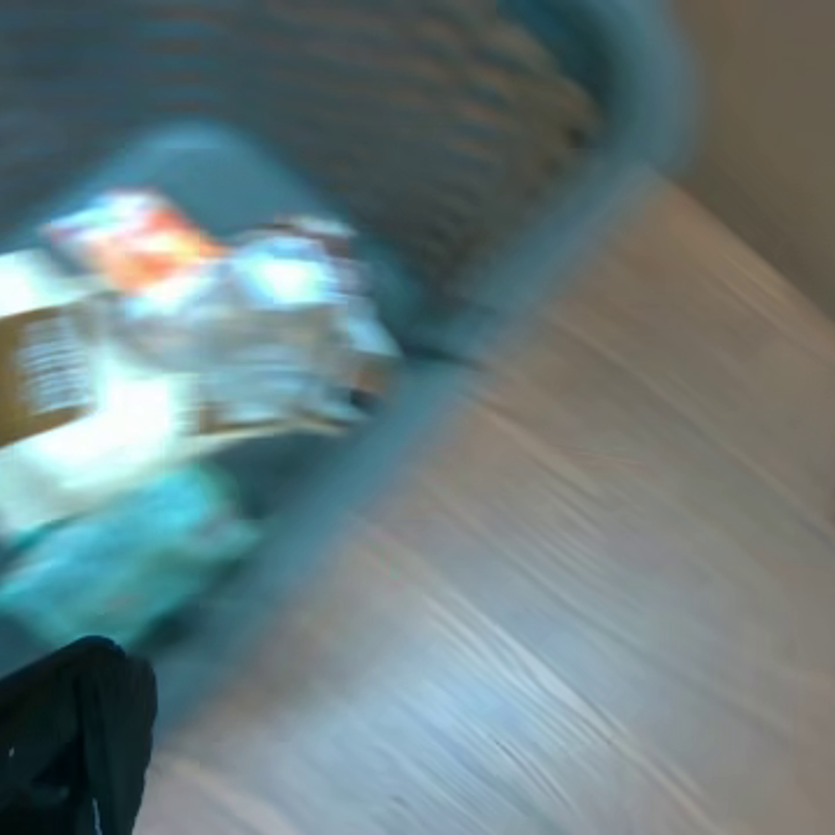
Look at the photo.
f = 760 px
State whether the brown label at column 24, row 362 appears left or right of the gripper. Left.
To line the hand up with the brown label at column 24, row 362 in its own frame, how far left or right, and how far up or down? Left 24.7 centimeters and down 7.2 centimeters.
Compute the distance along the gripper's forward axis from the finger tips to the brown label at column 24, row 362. 29.0 centimeters.
